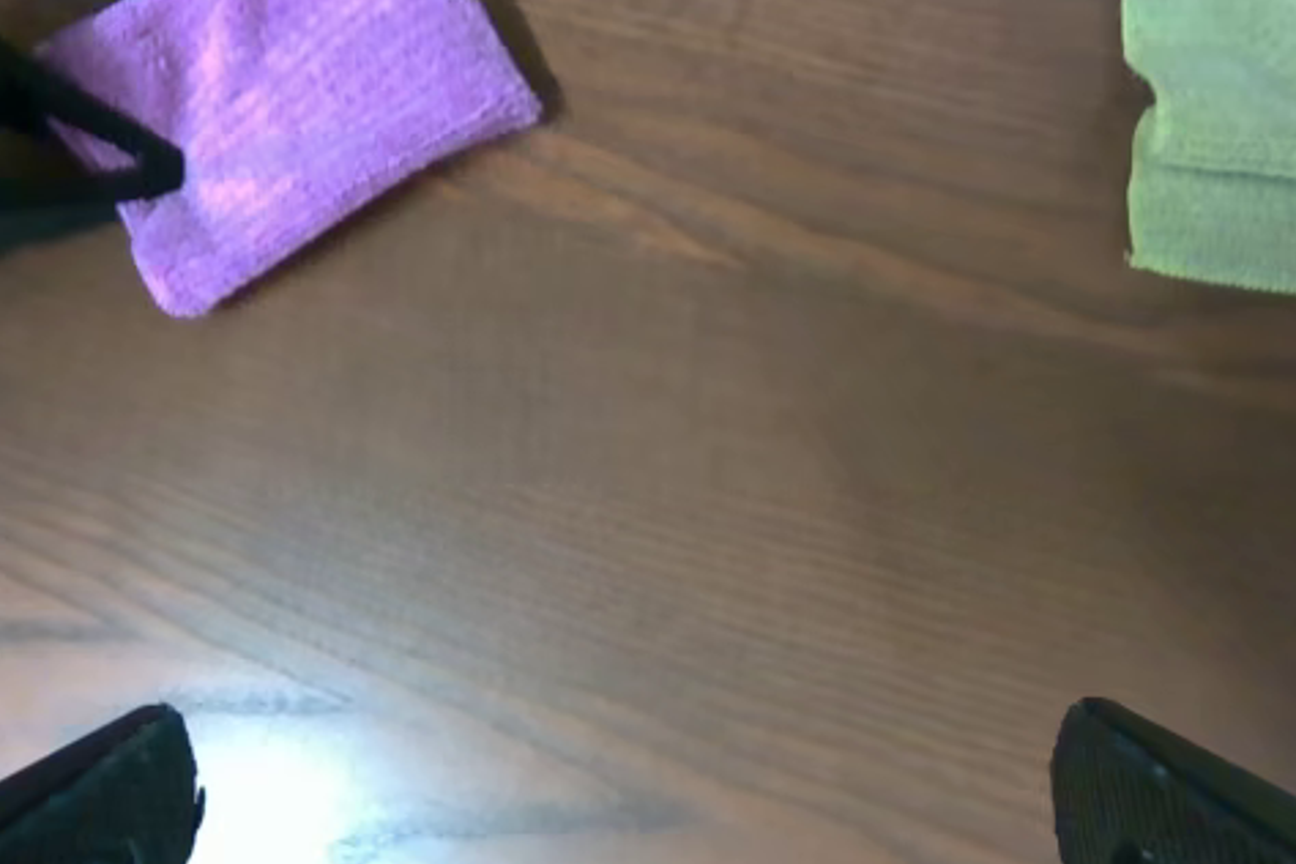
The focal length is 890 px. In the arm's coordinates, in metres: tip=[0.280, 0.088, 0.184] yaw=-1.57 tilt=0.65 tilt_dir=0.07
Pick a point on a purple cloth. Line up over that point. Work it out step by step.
Purple cloth: at (318, 69)
Spot straight below the gripper: (647, 689)
Error right in the picture ≈ -0.112 m
Error up in the picture ≈ 0.208 m
Picture right, in the arm's axes = (cos(yaw), sin(yaw)) = (cos(-1.57), sin(-1.57)) = (0.001, -1.000)
Picture up, in the arm's axes = (-sin(yaw), cos(yaw)) = (1.000, 0.001)
Move = error right * picture right + error up * picture up = -0.112 * (0.001, -1.000) + 0.208 * (1.000, 0.001) = (0.208, 0.112) m
Target = tip + move = (0.280, 0.088) + (0.208, 0.112) = (0.488, 0.200) m
Distance to move = sqrt(0.208^2 + 0.112^2) = 0.236 m
Lined up before the move (within 0.02 m)? 0.236 >= 0.02, so no
